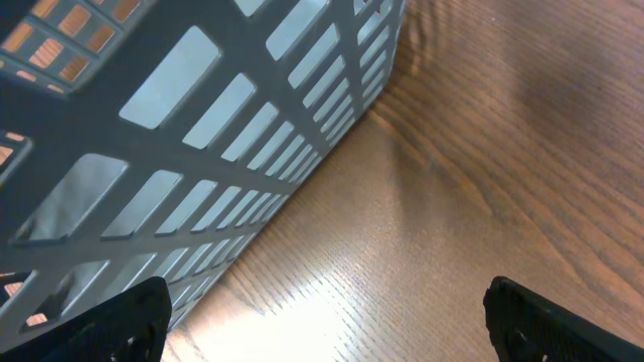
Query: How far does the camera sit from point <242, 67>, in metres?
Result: 0.088m, roughly.
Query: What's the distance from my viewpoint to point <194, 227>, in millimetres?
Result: It's about 135mm away.
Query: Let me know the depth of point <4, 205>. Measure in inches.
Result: Approximately 2.4in.
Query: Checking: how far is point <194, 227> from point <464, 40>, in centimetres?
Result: Best guess: 26.1cm.
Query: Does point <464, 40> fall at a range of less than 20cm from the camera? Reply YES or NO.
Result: NO.
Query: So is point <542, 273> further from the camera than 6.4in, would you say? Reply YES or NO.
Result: YES.
